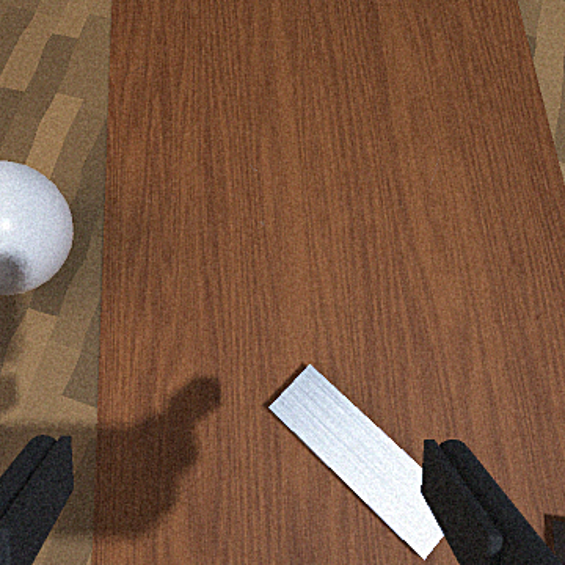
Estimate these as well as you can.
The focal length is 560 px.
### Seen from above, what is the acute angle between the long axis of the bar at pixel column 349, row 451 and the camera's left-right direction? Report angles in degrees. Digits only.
43

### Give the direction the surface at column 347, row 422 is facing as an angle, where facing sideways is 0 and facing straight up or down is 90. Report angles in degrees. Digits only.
90

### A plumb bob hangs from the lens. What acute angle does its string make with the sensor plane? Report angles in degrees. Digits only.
71

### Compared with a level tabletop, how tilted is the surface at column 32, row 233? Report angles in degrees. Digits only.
52

